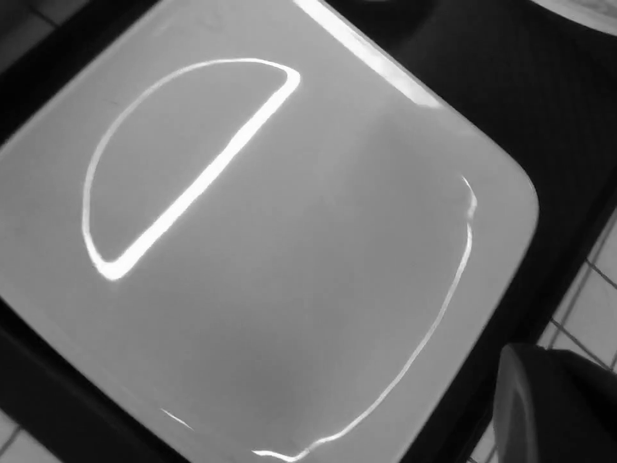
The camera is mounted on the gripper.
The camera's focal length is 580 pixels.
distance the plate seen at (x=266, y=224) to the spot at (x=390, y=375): 10.3 centimetres.
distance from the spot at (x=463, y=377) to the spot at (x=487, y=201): 10.1 centimetres.
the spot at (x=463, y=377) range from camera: 31.7 centimetres.
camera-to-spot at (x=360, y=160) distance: 33.4 centimetres.
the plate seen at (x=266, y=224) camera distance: 31.2 centimetres.
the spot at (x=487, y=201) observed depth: 33.3 centimetres.
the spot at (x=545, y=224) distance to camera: 35.3 centimetres.
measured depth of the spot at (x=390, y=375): 30.0 centimetres.
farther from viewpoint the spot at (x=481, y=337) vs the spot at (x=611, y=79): The spot at (x=611, y=79).
